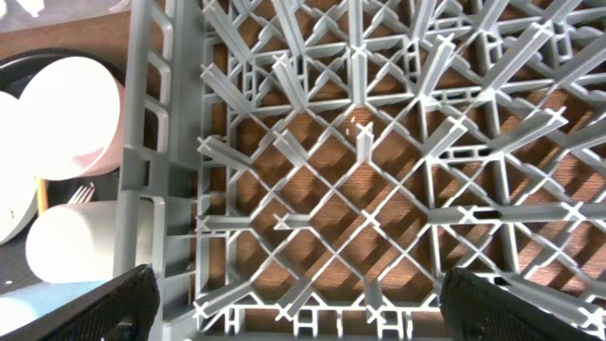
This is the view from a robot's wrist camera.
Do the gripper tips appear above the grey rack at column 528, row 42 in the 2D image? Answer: No
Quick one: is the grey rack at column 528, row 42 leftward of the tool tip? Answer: No
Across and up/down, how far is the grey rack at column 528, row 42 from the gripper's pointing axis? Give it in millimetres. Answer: Right 138 millimetres, then up 65 millimetres
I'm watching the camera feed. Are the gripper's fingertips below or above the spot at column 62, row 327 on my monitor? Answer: Above
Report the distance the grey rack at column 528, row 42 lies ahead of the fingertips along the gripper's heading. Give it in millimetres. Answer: 130 millimetres
